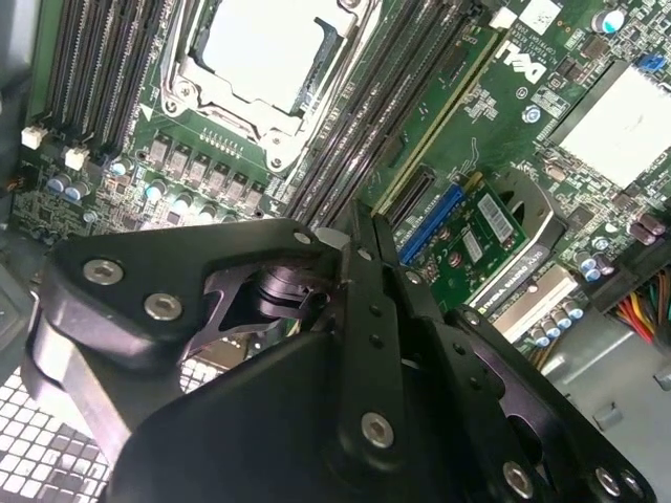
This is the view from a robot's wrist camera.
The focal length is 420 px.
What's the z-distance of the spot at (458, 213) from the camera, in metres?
It's 0.201 metres away.
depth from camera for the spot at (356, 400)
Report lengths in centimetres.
Around 6.9 centimetres.
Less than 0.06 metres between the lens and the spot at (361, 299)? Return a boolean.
False
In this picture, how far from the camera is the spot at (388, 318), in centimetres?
It's about 9.7 centimetres away.
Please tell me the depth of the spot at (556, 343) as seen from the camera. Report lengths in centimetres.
Its depth is about 26.7 centimetres.
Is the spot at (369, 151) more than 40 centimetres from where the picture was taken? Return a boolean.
False
